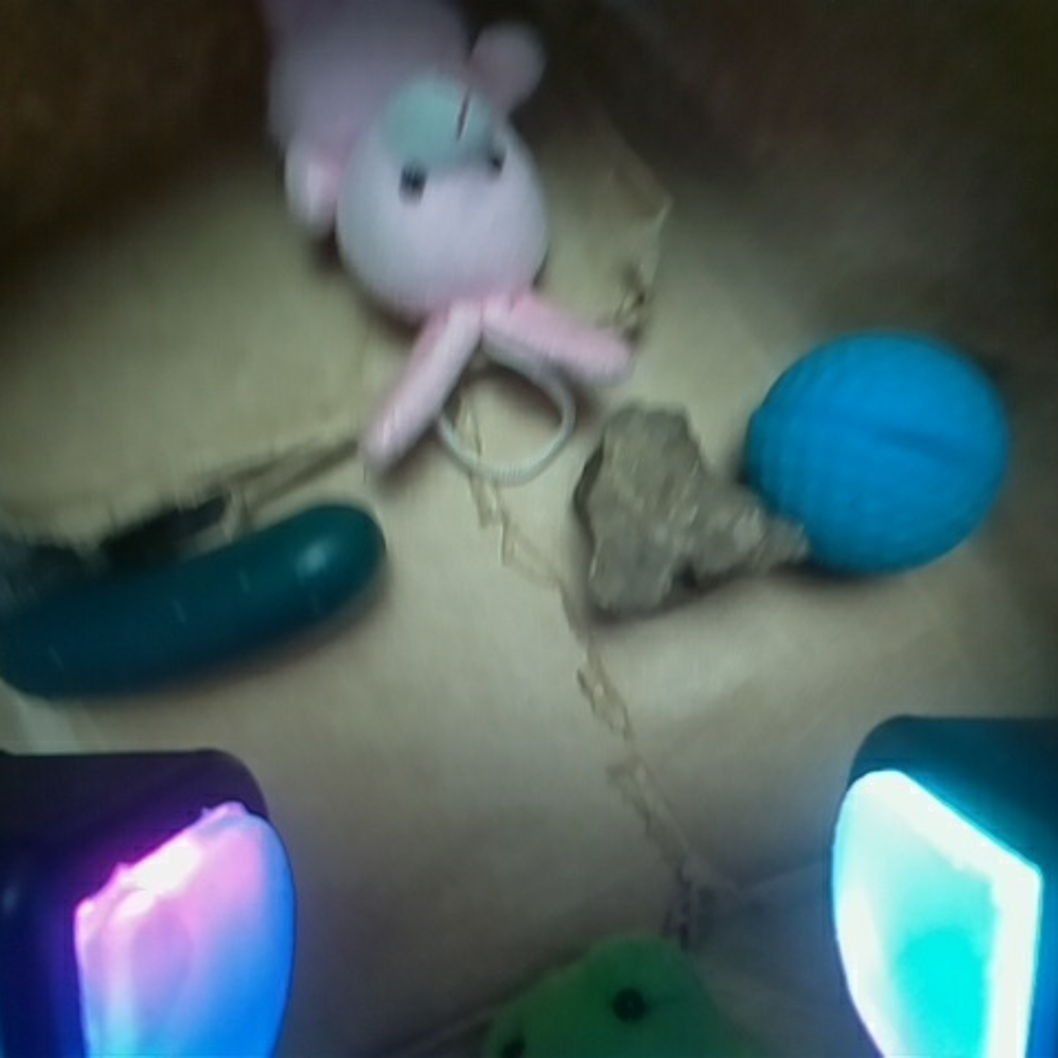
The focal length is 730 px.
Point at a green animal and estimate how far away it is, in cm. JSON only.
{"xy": [633, 1001], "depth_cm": 9.9}
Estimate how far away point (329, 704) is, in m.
0.137
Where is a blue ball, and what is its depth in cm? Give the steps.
Position in the image: (878, 439)
Edges: (806, 354), (959, 543)
Size in the image = √((959 - 806)² + (543 - 354)²) = 243 px
True size ≈ 3.8 cm
Distance = focal length × true size / size in the image = 730 × 3.8 / 243 = 11.4 cm
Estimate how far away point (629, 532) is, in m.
0.114
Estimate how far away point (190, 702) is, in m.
0.138
